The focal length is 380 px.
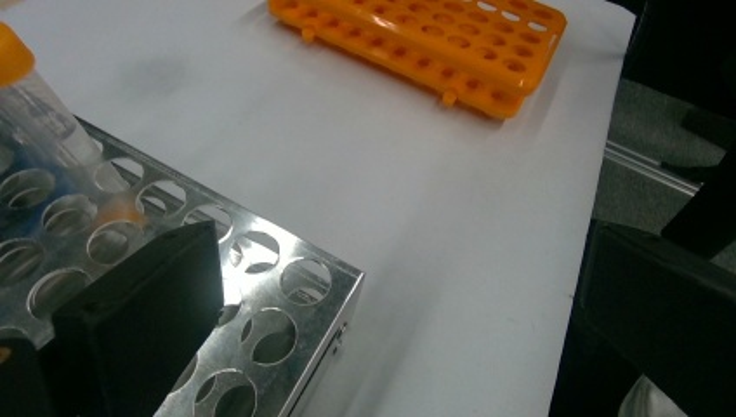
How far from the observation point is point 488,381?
0.20 m

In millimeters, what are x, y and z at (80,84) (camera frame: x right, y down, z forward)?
(-217, -94, 282)

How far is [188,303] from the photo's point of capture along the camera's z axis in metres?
0.07

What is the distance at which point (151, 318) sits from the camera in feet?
0.21

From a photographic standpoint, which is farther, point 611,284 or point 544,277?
point 544,277

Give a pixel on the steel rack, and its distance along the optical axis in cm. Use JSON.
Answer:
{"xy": [285, 304], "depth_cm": 13.6}

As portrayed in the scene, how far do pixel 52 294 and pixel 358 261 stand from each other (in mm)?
144

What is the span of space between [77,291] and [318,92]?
223 mm

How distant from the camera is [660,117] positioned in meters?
1.38

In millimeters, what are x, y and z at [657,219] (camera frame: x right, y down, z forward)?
(877, 36, 1124)

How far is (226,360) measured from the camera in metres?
0.12

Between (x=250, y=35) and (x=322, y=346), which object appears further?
(x=250, y=35)

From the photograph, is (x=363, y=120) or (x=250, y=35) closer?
(x=363, y=120)

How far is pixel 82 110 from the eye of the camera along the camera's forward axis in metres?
0.27

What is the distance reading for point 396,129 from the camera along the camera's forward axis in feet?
0.96

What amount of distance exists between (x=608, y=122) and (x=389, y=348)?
0.28 m

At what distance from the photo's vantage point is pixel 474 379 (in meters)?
0.20

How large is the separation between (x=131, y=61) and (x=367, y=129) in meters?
0.20
